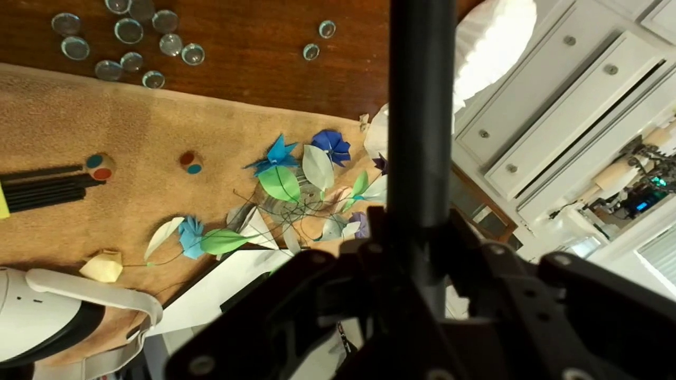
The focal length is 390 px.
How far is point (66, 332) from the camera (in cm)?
42.6
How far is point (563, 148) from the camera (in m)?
1.388
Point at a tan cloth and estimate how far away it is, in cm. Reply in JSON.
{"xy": [71, 116], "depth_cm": 34.0}
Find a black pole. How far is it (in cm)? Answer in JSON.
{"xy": [421, 17], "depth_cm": 12.2}
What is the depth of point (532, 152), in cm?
143.8
